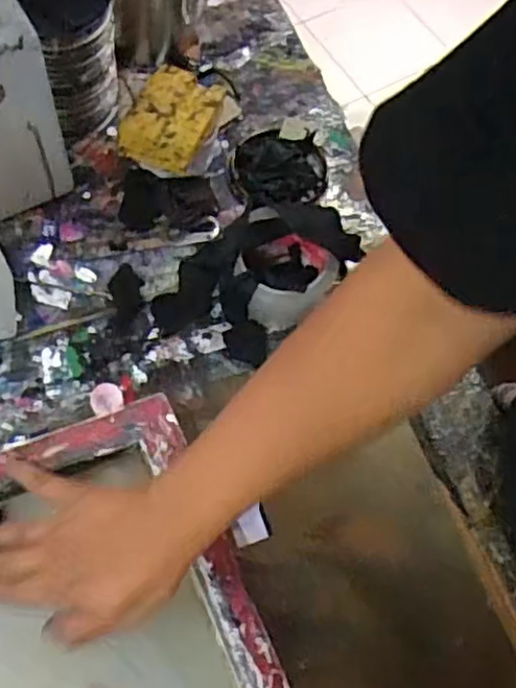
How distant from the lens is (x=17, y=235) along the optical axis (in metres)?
0.633

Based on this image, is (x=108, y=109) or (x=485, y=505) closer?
(x=485, y=505)

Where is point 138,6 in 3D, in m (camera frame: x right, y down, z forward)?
(-0.120, -0.339, 0.672)

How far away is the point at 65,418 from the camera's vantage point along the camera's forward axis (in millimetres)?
594

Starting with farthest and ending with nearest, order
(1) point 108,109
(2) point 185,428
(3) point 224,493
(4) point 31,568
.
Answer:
1. (1) point 108,109
2. (2) point 185,428
3. (4) point 31,568
4. (3) point 224,493

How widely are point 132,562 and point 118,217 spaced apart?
32.1cm

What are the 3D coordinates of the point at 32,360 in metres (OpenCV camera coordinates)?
(-0.199, 0.014, 0.607)

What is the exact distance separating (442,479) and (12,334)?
0.388 m

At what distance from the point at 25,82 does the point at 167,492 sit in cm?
32.3

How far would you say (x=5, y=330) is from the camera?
587mm

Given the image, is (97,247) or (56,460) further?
(97,247)

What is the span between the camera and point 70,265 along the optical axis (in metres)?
0.626

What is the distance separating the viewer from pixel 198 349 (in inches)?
24.80

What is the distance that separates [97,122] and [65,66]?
0.093m

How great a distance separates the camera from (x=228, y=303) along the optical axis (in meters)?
0.633

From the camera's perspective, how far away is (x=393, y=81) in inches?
86.59

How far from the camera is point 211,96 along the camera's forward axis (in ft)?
2.039

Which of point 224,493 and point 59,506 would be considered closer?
point 224,493

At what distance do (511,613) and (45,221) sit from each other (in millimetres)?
516

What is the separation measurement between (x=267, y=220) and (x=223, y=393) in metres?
0.158

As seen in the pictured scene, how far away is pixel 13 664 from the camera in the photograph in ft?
1.660

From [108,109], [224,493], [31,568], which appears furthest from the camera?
[108,109]

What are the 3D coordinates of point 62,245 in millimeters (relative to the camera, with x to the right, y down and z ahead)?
(-182, -92, 634)
